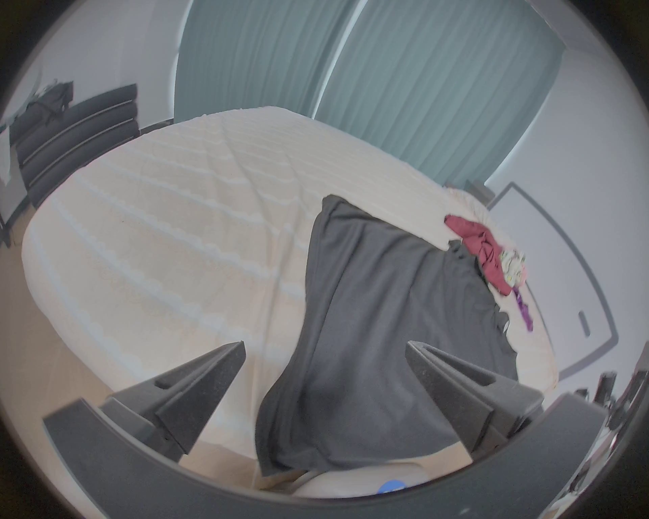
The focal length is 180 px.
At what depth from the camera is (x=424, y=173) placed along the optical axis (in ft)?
4.75

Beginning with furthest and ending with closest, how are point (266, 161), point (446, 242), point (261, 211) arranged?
point (446, 242)
point (266, 161)
point (261, 211)

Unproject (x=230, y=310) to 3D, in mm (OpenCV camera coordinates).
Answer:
(-96, 52, 165)

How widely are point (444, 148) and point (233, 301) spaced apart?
1905 millimetres

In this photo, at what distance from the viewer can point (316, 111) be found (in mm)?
1197

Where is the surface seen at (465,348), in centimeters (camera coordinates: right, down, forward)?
(25.6, 16.1, 24.2)

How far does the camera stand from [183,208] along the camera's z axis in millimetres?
214

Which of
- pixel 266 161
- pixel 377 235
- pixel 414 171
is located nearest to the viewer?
pixel 377 235

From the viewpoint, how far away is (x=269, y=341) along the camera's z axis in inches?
6.36

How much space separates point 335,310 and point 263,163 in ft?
1.20

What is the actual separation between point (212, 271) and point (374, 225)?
29.2cm

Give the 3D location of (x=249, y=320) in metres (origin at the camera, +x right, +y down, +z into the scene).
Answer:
(-0.076, 0.063, 0.166)

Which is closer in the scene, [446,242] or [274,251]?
[274,251]

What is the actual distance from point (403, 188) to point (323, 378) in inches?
28.45

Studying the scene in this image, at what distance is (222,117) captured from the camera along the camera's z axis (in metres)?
0.53

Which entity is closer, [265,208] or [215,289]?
[215,289]

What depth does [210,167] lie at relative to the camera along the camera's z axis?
0.967 feet

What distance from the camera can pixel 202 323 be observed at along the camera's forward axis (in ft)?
0.48

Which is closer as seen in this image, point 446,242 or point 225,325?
point 225,325

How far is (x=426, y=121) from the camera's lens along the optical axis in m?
1.10

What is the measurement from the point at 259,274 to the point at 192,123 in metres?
0.65

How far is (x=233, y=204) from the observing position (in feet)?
0.84

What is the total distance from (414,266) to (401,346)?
175 mm
